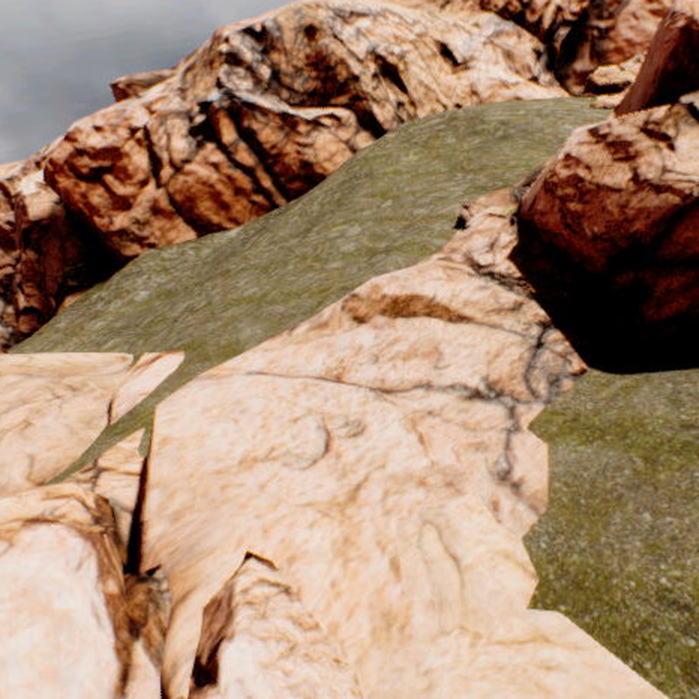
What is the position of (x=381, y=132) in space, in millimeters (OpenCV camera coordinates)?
(2503, -16491, 34908)

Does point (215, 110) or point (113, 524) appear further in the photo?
point (215, 110)

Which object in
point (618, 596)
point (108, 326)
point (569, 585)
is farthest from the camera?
point (108, 326)

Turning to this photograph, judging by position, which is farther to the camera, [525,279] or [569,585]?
[525,279]

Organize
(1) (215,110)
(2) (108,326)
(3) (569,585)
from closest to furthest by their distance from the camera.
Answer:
(3) (569,585) → (2) (108,326) → (1) (215,110)

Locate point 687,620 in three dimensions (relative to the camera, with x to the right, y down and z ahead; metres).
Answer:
(3.56, 2.83, 4.98)

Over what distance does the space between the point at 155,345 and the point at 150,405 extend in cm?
675

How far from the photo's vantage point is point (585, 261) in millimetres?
10248

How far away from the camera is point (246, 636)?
18.3 ft

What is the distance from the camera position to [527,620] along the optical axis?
5.86 meters

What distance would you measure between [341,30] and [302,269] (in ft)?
85.2

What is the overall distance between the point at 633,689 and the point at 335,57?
38.7m

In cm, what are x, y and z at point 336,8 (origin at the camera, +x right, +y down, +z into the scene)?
(-95, -2629, 3486)

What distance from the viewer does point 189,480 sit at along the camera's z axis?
835 centimetres

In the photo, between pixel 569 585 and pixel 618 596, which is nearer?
pixel 618 596

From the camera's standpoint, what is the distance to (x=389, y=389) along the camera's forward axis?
394 inches

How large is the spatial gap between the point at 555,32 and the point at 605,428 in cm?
4990

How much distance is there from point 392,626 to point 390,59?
39.5m

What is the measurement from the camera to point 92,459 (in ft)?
38.9

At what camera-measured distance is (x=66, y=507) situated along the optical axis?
7.80 meters

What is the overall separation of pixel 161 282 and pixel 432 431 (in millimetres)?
27411

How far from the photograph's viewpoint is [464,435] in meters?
8.83

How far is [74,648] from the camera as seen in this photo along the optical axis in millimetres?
5584
